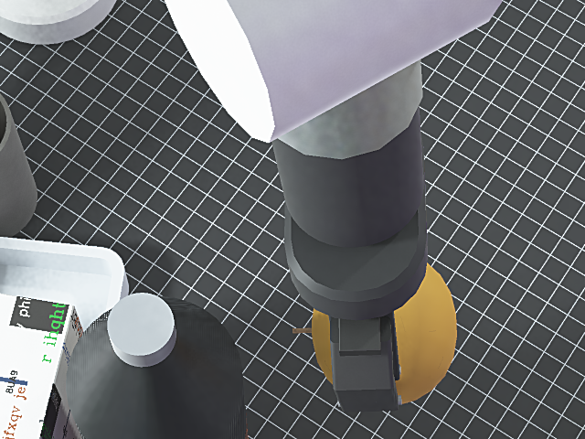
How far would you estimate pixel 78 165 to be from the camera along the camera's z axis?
1.052 m

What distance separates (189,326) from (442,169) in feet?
1.249

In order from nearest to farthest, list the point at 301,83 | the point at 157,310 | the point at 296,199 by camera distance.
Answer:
the point at 301,83, the point at 296,199, the point at 157,310

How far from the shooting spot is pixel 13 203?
3.263ft

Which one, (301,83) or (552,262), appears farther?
(552,262)

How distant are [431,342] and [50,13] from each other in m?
0.459

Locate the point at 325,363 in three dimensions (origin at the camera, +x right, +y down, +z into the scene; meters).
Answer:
(0.017, 0.071, 0.742)

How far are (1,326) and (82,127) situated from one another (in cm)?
28.1

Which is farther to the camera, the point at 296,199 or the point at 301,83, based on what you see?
the point at 296,199

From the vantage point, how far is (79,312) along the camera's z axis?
1003mm

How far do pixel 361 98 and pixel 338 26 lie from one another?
5.5cm

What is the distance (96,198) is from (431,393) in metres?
0.268

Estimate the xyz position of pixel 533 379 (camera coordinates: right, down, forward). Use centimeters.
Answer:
(15.9, 10.5, 98.9)

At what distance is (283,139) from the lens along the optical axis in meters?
0.557

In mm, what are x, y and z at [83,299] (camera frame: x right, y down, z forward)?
(-140, 54, 1007)

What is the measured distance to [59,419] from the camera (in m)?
0.828

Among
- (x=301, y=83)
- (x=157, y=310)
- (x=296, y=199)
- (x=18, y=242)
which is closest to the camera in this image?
(x=301, y=83)

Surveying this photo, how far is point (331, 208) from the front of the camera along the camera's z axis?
593 millimetres

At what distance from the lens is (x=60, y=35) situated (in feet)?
3.541

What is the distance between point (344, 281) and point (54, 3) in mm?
520

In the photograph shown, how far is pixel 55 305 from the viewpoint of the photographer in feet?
2.679

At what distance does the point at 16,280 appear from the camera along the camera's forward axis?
3.322ft
